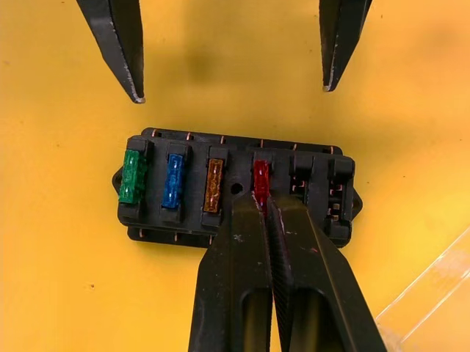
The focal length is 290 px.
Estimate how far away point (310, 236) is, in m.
0.069
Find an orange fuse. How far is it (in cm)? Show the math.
Location: (214, 185)
Endpoints: (210, 213), (216, 159)
Span in the image = √((216 − 210)² + (213 − 159)²) = 54 px
True span ≈ 2.2 cm
Distance = focal length × true span / span in the image = 290 × 2.2 / 54 = 11.8 cm
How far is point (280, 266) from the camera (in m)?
0.064
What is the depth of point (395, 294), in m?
0.129
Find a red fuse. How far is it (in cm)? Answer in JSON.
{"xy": [260, 177], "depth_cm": 11.1}
